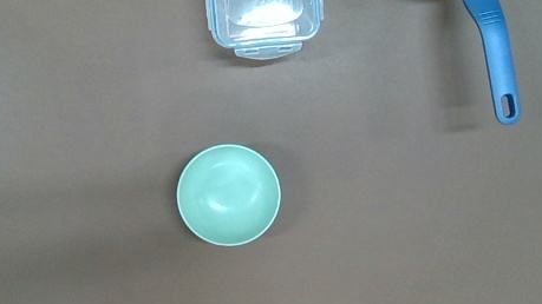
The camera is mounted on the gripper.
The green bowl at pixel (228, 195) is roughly 14.1cm across.
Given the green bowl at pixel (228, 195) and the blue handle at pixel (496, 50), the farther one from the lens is the green bowl.
